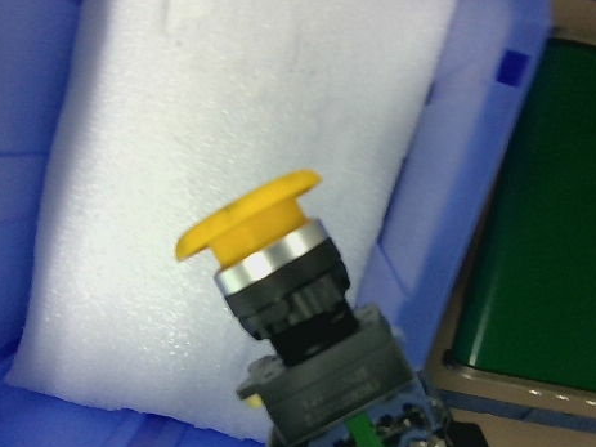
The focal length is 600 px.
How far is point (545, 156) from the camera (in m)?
0.292
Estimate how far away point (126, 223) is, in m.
0.294
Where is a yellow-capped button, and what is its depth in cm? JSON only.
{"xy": [264, 214], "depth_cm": 13.5}
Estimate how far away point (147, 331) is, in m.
0.306
